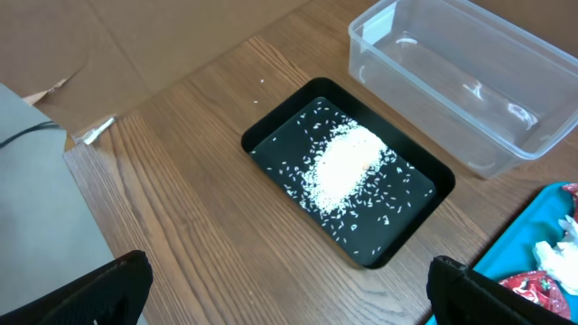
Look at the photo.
* **the teal tray @ (508,260) approach depth from the fingertips:** 215mm
* **wrist frame vert delta from the gripper axis to the red wrapper @ (533,283):** 212mm down
* **the black tray @ (374,235) left-right relation to gripper:** Right
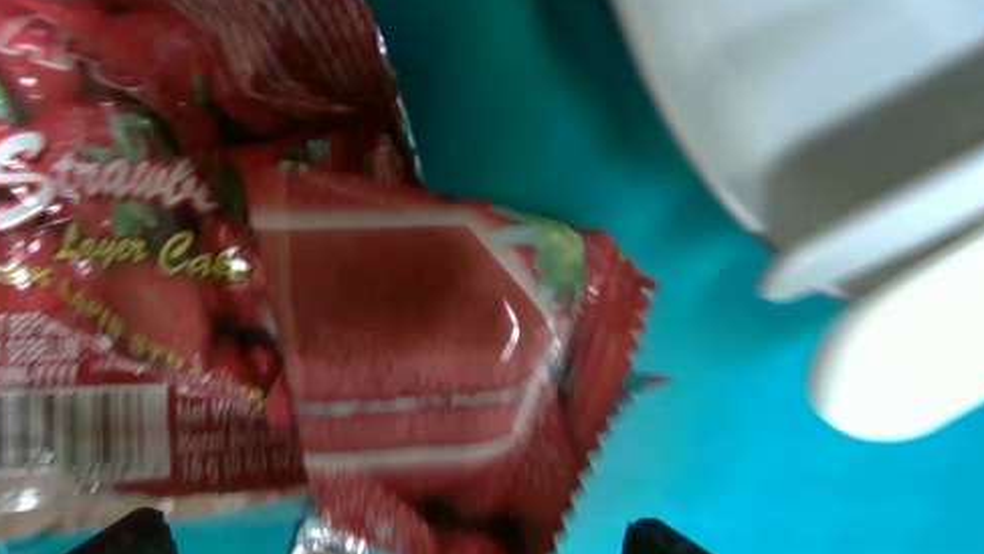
* **the red wrapper @ (461,308) approach depth from the fingertips:** 9mm
* **wrist frame vert delta from the gripper axis to the red wrapper @ (461,308):** 34mm up
